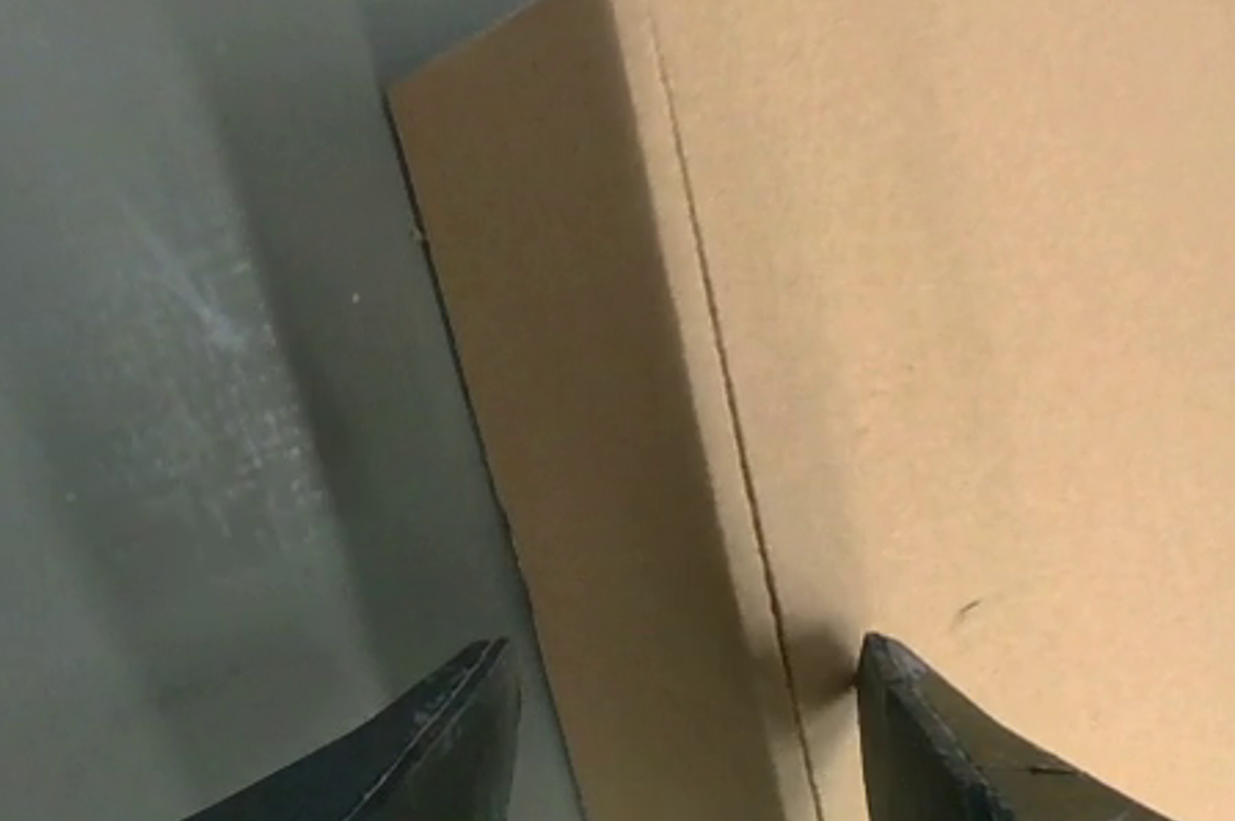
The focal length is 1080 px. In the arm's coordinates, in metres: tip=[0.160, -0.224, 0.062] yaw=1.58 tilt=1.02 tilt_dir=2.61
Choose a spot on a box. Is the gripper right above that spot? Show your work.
Box: at (941, 296)
Going straight down, the gripper lands at: (682, 664)
Offset right in the image ≈ 0.035 m
Offset up in the image ≈ 0.052 m
Image right, in the arm's axes = (cos(yaw), sin(yaw)) = (cos(1.58), sin(1.58)) = (-0.009, 1.000)
Image up, in the arm's axes = (-sin(yaw), cos(yaw)) = (-1.000, -0.009)
Move = offset right · image right + offset up · image up = 0.035 · (-0.009, 1.000) + 0.052 · (-1.000, -0.009) = (-0.052, 0.035) m
Target = tip + move = (0.160, -0.224) + (-0.052, 0.035) = (0.108, -0.189) m
Length of the move = √((-0.052)² + 0.035²) = 0.063 m
Lined up (within 0.02 m)? 0.063 ≥ 0.02, so no
